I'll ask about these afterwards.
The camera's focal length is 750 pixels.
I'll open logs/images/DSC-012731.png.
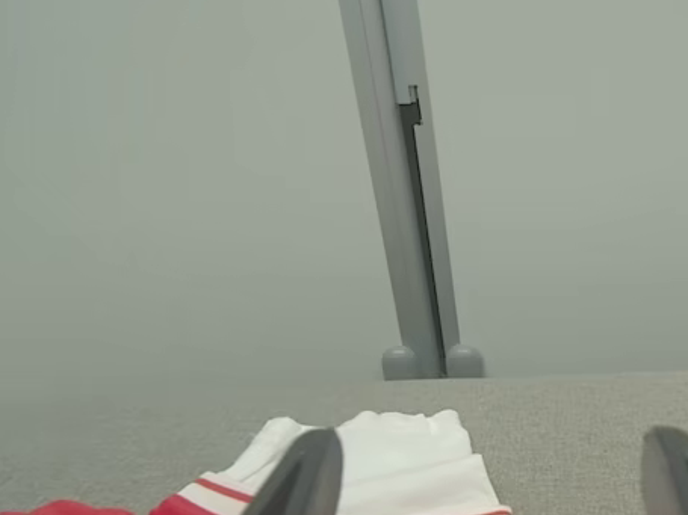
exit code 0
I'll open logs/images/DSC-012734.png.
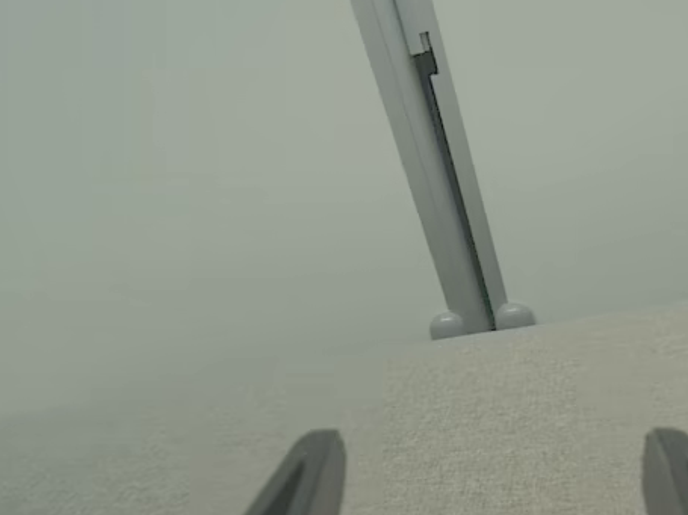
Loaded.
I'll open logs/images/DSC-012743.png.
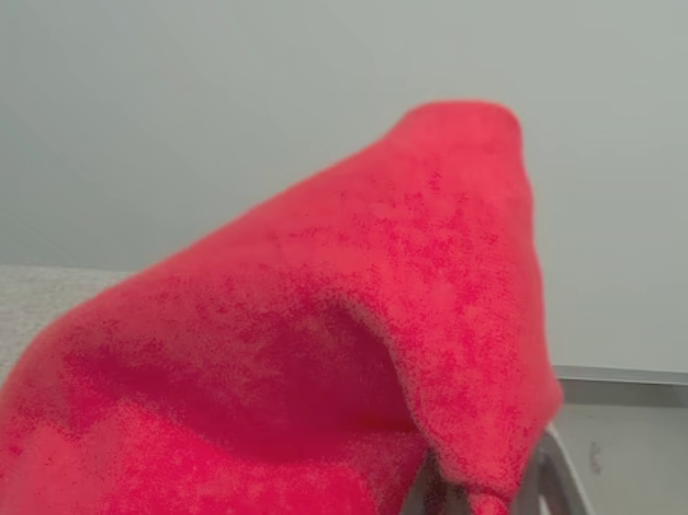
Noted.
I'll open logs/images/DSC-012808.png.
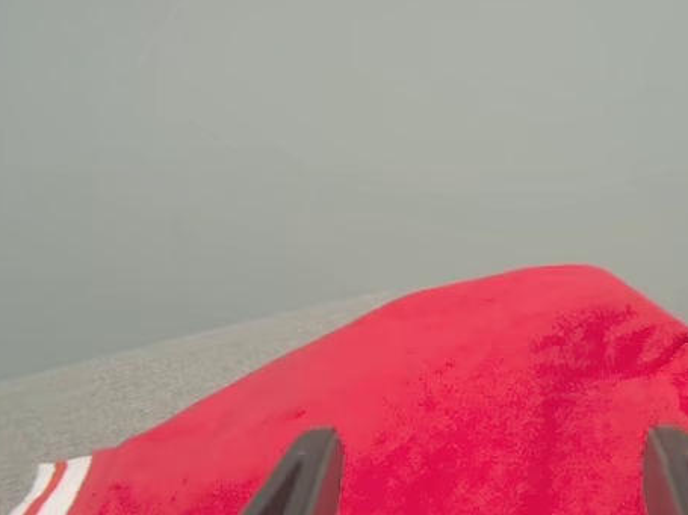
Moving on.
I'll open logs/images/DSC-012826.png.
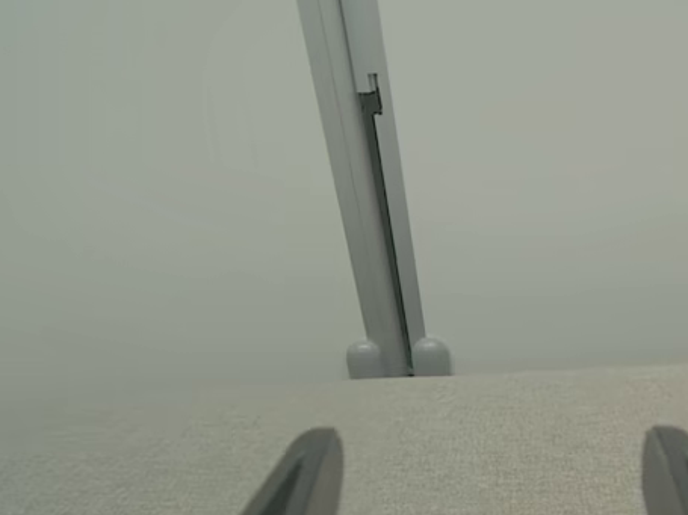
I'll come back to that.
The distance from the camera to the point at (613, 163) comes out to 677 millimeters.
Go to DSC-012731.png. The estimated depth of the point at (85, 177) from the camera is 856 millimeters.
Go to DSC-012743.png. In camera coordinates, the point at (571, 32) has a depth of 585 millimeters.
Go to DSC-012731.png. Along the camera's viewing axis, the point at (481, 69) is 701 millimeters out.
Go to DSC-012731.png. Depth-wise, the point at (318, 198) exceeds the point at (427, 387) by 338 millimeters.
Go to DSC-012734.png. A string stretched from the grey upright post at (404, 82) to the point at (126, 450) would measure 435 millimeters.
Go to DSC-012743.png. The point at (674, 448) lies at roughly 808 millimeters from the camera.
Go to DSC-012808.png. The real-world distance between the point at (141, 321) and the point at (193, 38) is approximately 243 millimeters.
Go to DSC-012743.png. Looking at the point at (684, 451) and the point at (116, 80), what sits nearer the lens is the point at (116, 80).
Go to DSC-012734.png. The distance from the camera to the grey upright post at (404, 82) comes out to 717 millimeters.
